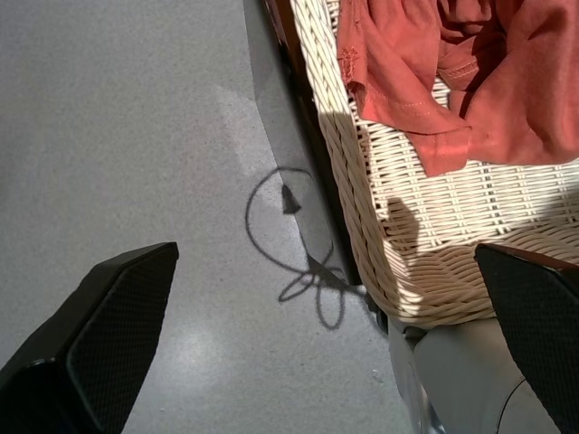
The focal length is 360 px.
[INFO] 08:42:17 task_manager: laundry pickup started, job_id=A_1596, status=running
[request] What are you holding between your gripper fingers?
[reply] Nothing
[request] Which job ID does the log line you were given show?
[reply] The job ID is A_1596.
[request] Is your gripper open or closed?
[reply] Open
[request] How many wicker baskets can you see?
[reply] One
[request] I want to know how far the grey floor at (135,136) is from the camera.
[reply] 633 mm.
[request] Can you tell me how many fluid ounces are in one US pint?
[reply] There are 16 US fluid ounces in one US pint.
